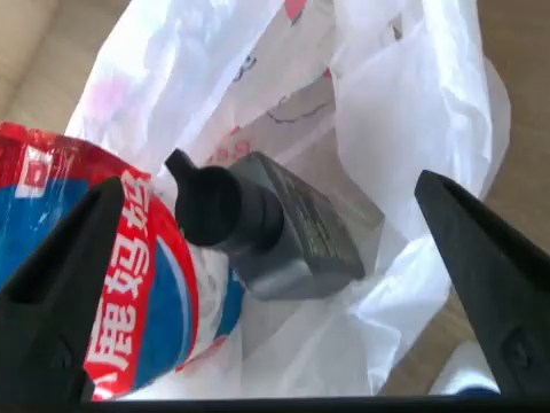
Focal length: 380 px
So how far away from us is point (337, 326) in this picture?

0.195 m

Which of these two is further from the camera: point (543, 286), point (261, 273)?

Point (261, 273)

What depth does the camera see point (274, 215) at?

0.153 m

Depth reading at point (448, 87)?

0.152 m

For the log: distance between point (203, 272) and point (261, 273)?

0.090 m

Is point (85, 49) farther from the camera than point (203, 272), or is it the other way around?

Point (85, 49)

